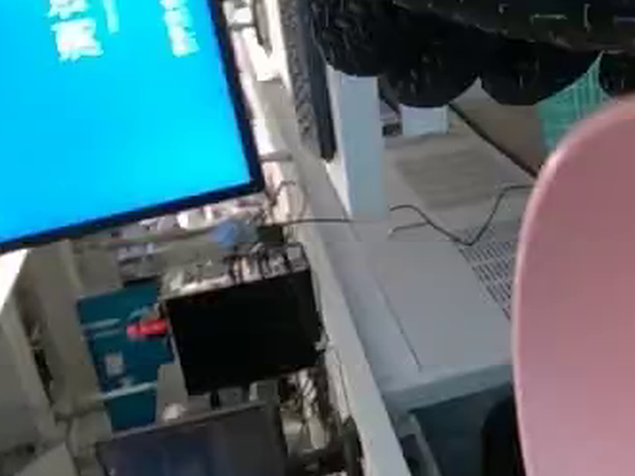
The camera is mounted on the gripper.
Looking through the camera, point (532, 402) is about 14.8 centimeters away.
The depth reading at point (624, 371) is 13.6 centimeters.
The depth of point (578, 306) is 13.0 centimeters.
